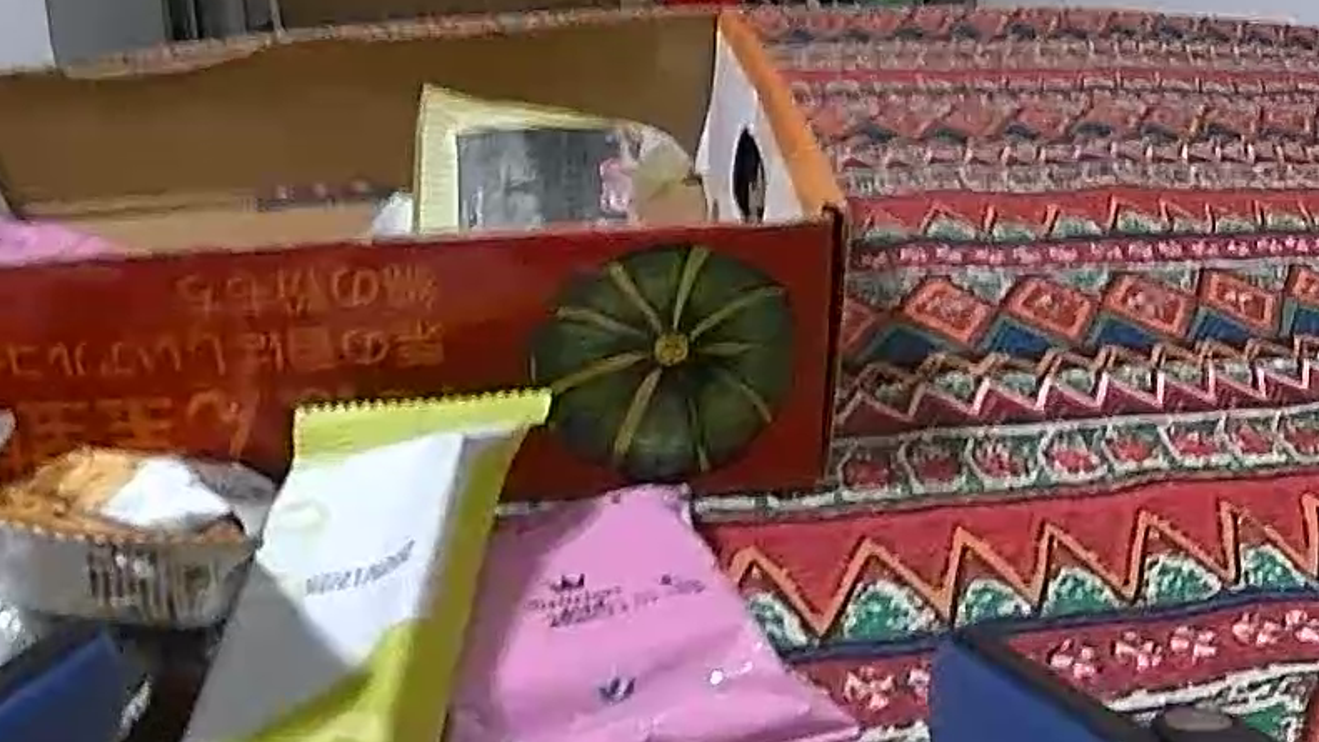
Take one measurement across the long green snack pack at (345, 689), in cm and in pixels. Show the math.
Physical size ~ 3.8 cm
Endpoints: (218, 651), (443, 719)
Size in pixels = sqrt((443 - 218)**2 + (719 - 651)**2) = 235 px
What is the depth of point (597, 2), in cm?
131.9
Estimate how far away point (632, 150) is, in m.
0.380
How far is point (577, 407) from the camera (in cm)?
27.8
